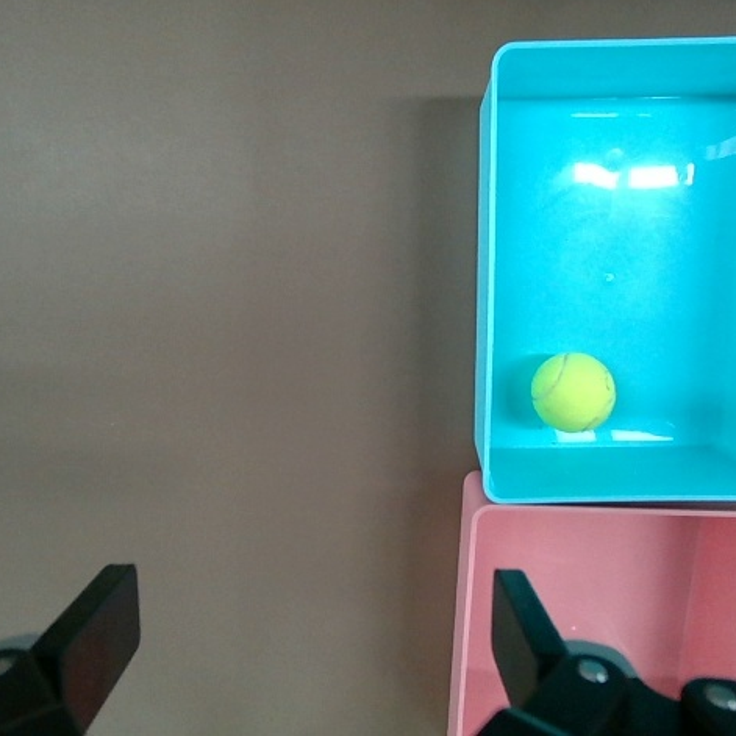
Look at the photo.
Query: To line the tool tip up with the blue bin located at (485, 267), do you move up or down in the image? Tell me briefly.
Result: Needs to go up.
Query: How far forward, along the gripper's axis, is the blue bin located at (485, 267) from the tips of the jaws? No need to be exact. Tell me briefly.
Result: That'd be 12 inches.
Query: Relative to where the hand is now, is the blue bin located at (485, 267) left or right? Tell me briefly.
Result: Hmm, right.
